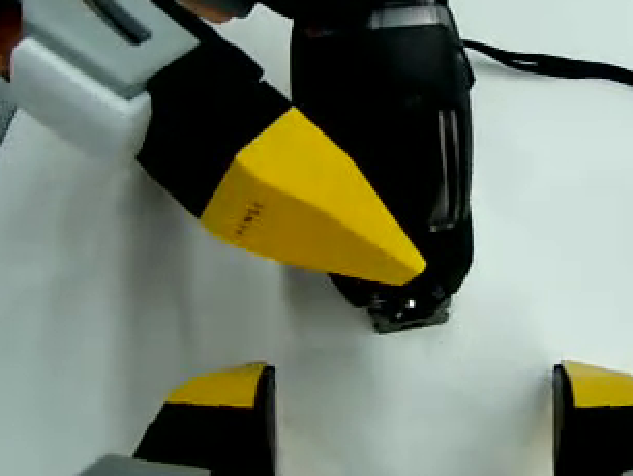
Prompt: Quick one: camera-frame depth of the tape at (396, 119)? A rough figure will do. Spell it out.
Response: Nine centimetres

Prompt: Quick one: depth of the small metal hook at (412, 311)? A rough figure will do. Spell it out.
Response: Thirteen centimetres

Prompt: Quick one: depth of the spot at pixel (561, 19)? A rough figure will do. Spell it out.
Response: Nineteen centimetres

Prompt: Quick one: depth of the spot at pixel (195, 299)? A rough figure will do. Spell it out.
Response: Sixteen centimetres

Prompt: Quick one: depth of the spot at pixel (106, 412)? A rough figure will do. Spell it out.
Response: Fifteen centimetres

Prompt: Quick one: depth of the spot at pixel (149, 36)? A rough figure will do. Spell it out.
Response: Eight centimetres

